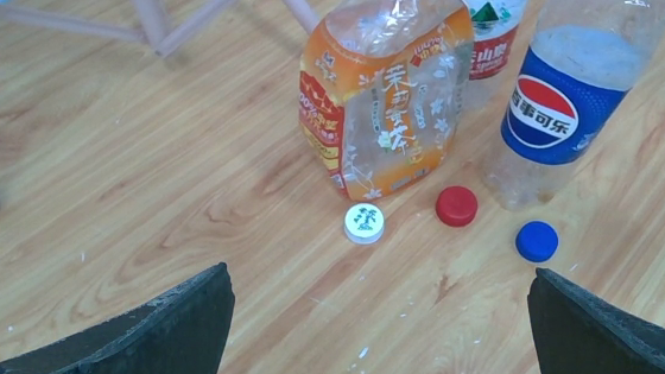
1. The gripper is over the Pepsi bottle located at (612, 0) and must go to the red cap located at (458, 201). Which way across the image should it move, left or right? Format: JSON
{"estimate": "left"}
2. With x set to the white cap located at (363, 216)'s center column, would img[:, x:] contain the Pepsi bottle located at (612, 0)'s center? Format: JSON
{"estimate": "yes"}
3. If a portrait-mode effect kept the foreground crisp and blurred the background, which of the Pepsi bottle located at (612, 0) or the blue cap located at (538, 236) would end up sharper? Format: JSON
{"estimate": "the Pepsi bottle"}
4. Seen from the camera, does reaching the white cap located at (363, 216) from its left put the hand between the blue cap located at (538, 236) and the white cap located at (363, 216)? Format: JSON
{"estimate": "no"}
